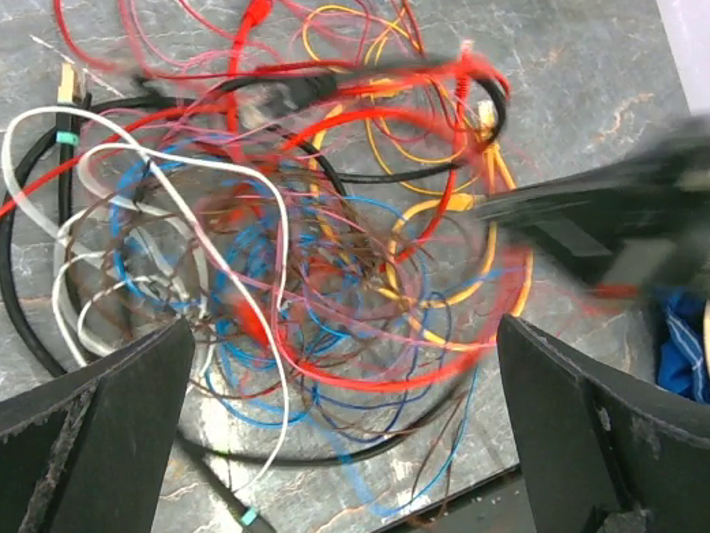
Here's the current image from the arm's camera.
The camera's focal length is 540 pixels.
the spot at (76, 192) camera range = 11.6 inches.
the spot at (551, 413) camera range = 4.4 inches.
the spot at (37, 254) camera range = 11.0 inches.
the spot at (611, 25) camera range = 25.3 inches.
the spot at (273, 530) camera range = 12.2 inches.
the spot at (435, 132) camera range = 17.6 inches.
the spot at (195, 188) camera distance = 12.6 inches.
